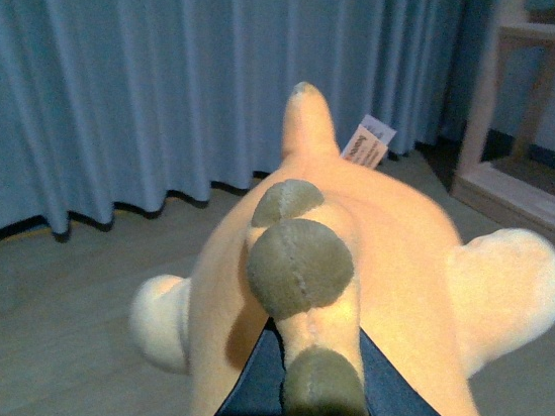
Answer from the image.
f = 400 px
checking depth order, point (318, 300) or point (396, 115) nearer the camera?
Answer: point (318, 300)
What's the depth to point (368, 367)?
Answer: about 7.1cm
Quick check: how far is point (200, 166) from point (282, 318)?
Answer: about 99.6cm
